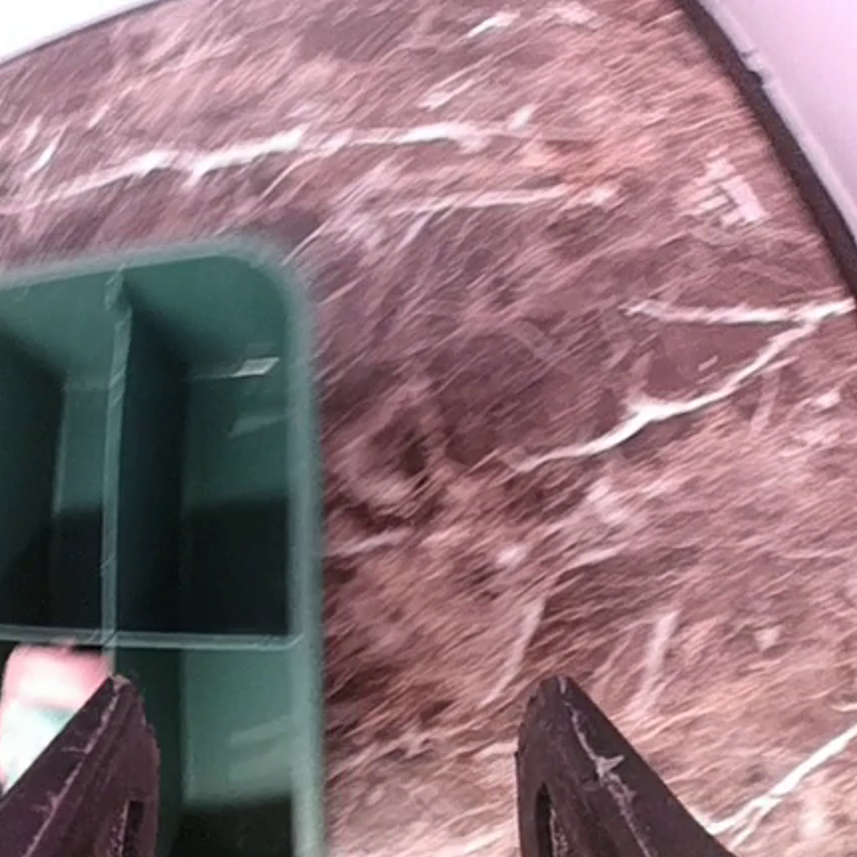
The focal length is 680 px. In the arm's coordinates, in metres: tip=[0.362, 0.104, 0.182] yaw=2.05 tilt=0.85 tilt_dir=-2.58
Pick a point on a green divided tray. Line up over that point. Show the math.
Green divided tray: pixel (66, 455)
Spot straight below the gripper: (387, 658)
Gap right in the image ≈ -0.134 m
Gap up in the image ≈ 0.081 m
Image right, in the arm's axes = (cos(yaw), sin(yaw)) = (cos(2.05), sin(2.05)) = (-0.461, 0.887)
Image up, in the arm's axes = (-sin(yaw), cos(yaw)) = (-0.887, -0.461)
Move = gap right × image right + gap up × image up = -0.134 × (-0.461, 0.887) + 0.081 × (-0.887, -0.461) = (-0.010, -0.156) m
New position = tip + move = (0.362, 0.104) + (-0.010, -0.156) = (0.352, -0.052) m
Length of the move = √((-0.010)² + (-0.156)²) = 0.156 m
Lined up before the move (within 0.02 m)? 0.156 ≥ 0.02, so no
